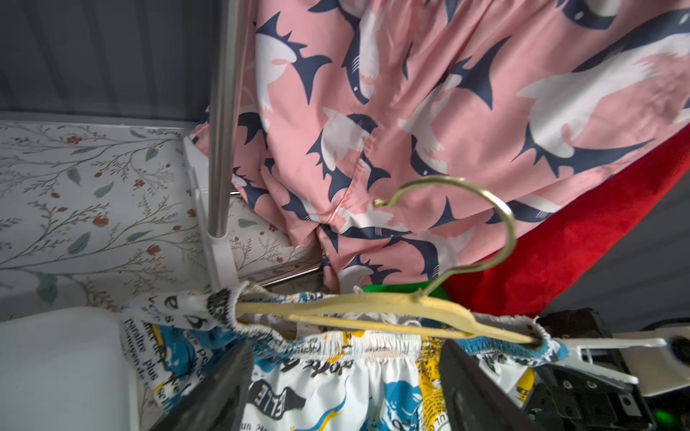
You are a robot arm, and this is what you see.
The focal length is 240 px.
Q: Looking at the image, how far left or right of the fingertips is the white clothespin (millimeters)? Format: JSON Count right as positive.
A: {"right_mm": 206}
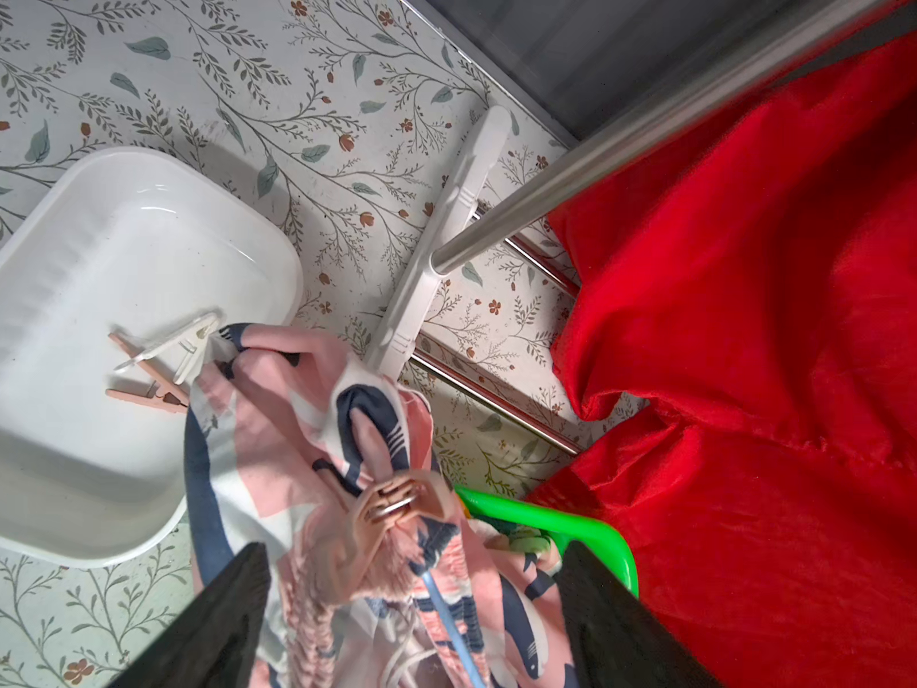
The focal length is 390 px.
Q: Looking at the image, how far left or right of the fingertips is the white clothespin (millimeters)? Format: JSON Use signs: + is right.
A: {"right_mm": -175}
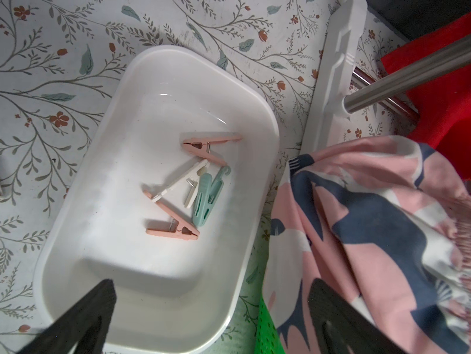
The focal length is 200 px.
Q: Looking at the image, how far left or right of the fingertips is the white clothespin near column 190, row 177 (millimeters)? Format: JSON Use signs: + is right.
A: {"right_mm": -24}
